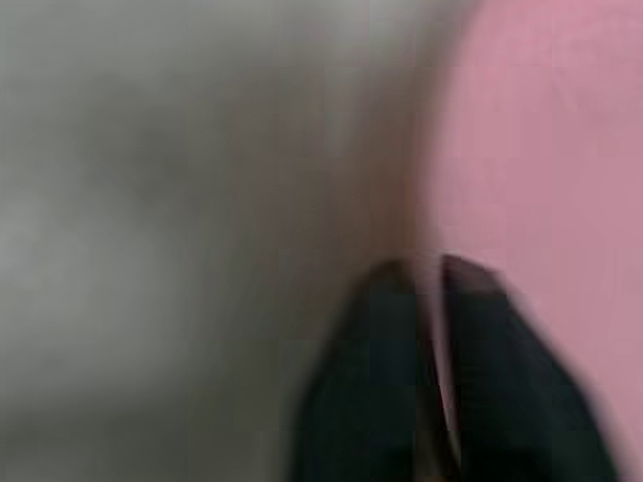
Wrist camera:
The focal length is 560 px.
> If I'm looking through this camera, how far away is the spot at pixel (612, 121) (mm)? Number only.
139
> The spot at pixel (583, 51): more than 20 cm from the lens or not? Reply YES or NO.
NO
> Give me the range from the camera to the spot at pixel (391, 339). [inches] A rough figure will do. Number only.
3
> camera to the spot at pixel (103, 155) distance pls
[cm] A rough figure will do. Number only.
10
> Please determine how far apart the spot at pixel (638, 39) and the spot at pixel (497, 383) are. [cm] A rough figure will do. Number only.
13
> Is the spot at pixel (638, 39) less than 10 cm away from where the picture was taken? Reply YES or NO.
NO
